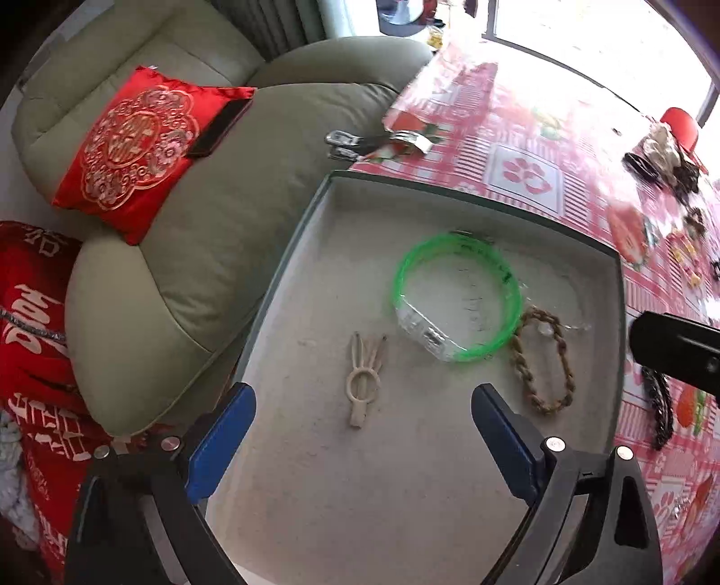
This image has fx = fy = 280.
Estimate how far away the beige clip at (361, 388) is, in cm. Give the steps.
True size ≈ 4.5 cm
Edges: (355, 428), (367, 349)
Apparent size = √((367 − 355)² + (428 − 349)²) = 80 px
Depth = focal length × true size ÷ apparent size = 280 × 4.5 ÷ 80 = 15.8 cm
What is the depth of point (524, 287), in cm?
15.5
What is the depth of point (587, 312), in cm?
14.3
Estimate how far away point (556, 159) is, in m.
0.19
